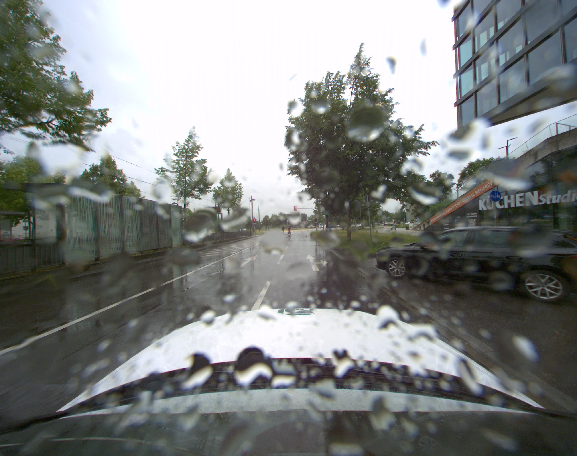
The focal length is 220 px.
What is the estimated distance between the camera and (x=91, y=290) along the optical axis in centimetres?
770

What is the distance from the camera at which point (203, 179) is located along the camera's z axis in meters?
16.1

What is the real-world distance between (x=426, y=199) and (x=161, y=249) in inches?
2766

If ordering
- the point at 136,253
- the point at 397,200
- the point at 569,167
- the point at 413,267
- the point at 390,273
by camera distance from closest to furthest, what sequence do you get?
the point at 413,267
the point at 390,273
the point at 136,253
the point at 397,200
the point at 569,167

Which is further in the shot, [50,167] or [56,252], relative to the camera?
[50,167]

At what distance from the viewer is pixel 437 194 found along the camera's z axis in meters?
65.8

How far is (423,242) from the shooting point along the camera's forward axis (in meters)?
5.54

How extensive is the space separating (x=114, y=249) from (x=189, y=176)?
8266 mm

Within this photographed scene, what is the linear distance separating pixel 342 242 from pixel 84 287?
1327 centimetres

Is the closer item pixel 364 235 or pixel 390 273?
pixel 390 273

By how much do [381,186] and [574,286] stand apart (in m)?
11.1

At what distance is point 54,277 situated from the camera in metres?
6.52

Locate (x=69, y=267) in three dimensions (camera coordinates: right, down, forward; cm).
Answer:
(-728, 132, 704)

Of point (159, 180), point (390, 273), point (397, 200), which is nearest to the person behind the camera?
point (390, 273)

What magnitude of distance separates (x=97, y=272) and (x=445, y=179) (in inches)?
3171

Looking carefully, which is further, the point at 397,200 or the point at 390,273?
the point at 397,200

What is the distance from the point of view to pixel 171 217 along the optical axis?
512 inches

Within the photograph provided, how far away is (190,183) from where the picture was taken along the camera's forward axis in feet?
49.9

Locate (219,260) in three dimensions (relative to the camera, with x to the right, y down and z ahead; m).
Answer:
(-3.54, 1.62, 10.42)

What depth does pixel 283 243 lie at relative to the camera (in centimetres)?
4105

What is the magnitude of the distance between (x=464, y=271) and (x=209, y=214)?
21664 mm

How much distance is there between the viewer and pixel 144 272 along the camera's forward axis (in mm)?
10577

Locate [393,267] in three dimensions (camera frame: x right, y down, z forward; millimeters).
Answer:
(2909, 1147, 6201)
